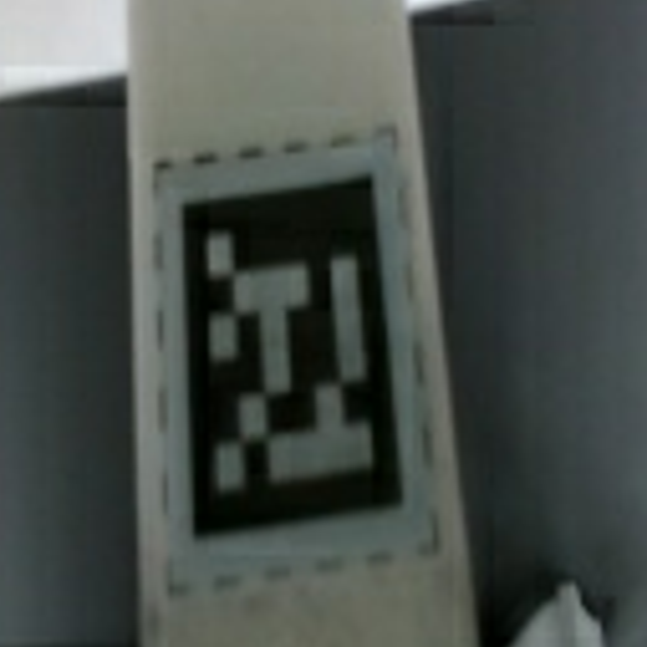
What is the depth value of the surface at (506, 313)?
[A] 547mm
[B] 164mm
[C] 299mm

C

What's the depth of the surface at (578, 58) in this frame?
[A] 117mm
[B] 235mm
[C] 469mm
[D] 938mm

B

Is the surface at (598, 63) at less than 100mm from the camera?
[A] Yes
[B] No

B

